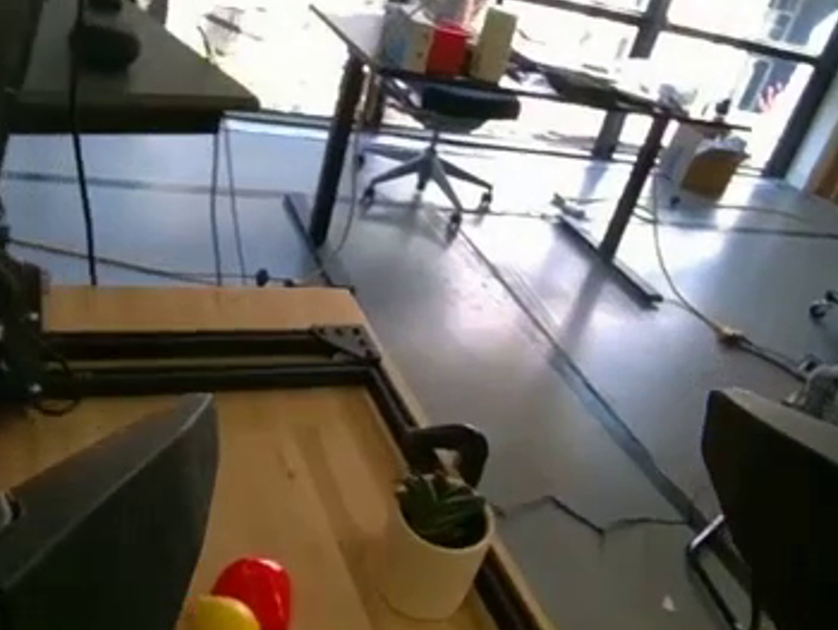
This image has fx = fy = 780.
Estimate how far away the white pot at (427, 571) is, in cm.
55.8
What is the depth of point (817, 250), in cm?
445.5
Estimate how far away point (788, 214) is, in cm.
497.9
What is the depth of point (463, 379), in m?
2.422
